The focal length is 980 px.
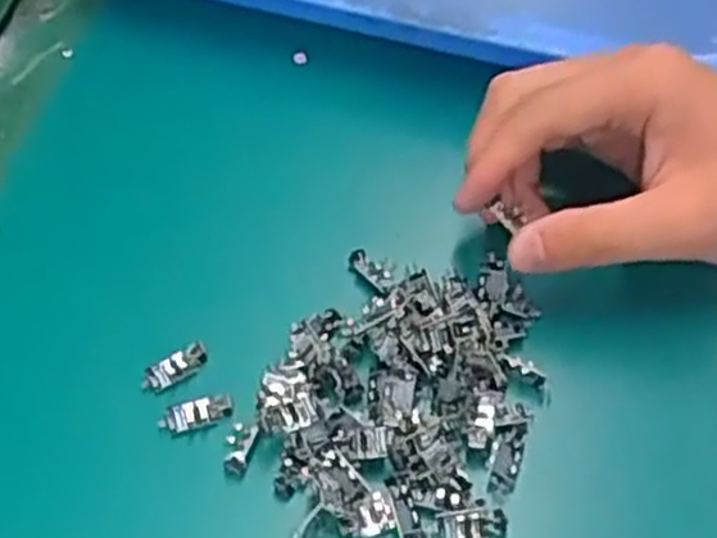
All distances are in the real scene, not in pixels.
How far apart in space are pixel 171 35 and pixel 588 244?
0.253 meters

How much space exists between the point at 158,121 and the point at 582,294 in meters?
0.222

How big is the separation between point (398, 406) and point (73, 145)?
21.2 cm

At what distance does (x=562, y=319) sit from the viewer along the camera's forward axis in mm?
380

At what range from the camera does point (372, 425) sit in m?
0.343

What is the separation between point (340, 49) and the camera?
475 mm

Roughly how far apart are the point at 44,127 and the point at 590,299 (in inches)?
10.31

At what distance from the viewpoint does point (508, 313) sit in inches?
14.90

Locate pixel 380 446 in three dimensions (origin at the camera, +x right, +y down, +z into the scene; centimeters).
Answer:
(0.7, 6.1, 33.7)

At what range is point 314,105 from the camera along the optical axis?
1.579 ft

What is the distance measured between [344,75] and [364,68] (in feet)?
0.034

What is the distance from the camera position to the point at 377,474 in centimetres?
34.3

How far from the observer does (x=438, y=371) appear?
357 mm

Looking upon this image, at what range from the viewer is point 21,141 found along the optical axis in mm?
451

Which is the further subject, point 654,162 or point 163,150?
point 163,150

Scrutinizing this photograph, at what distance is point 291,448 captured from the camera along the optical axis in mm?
340

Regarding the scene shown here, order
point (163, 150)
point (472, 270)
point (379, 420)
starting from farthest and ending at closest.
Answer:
1. point (163, 150)
2. point (472, 270)
3. point (379, 420)

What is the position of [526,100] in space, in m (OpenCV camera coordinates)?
(0.061, -0.061, 0.364)

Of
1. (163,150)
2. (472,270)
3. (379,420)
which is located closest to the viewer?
(379,420)

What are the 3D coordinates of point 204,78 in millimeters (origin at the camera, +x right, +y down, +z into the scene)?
(-76, -93, 480)

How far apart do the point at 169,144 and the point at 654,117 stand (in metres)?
0.232

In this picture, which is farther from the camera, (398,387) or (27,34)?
(27,34)
